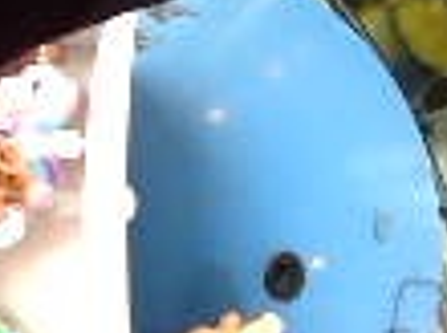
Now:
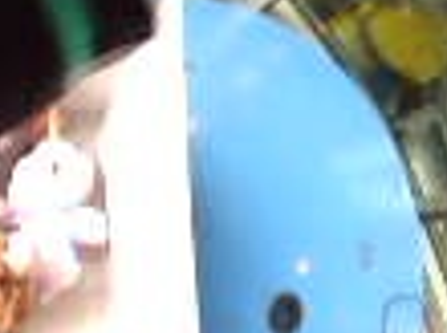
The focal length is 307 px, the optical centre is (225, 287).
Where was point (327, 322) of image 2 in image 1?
[331, 294]
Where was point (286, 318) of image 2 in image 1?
[286, 282]
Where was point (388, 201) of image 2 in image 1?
[408, 180]
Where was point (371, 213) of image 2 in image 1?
[387, 184]
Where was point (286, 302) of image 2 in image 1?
[287, 264]
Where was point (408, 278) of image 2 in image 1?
[425, 262]
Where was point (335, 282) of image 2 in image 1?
[343, 251]
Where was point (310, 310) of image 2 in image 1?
[311, 276]
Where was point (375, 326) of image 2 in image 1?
[387, 308]
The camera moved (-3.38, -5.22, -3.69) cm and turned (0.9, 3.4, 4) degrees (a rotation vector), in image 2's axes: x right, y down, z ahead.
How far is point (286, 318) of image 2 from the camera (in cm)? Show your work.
In image 1: (286, 282)
Lens distortion: small
Corrected for the turn = (286, 282) rotated by (-0.9, -3.4, -4) degrees = (267, 283)
Disparity in y = 283 − 318 = -35 px
Pixels from centre = 283 − 287 = -4 px
Depth = (focal length × move down − pixels from centre × move ahead) / disparity = (307 × (-5.22) − (-4) × (-3.69)) / (-35) = (-1602.54 − 14.76) / (-35) = -1617.3 / (-35) = 46.2 cm
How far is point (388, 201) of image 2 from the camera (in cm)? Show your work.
In image 1: (408, 180)
Lens distortion: too large to triangulate
Estimated depth ≈ 58.7 cm
